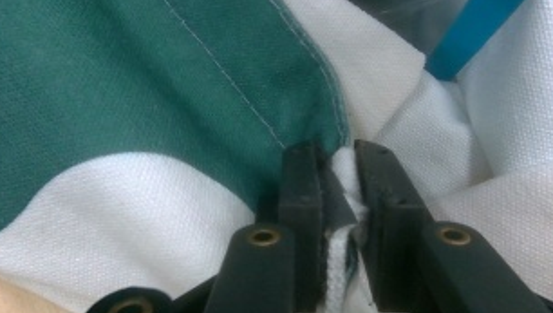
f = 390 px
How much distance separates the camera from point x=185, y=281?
About 9.0 centimetres

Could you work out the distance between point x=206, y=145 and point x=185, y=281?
About 3.1 centimetres

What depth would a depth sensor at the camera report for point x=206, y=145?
About 9.3 centimetres

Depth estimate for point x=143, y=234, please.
About 8.9 centimetres

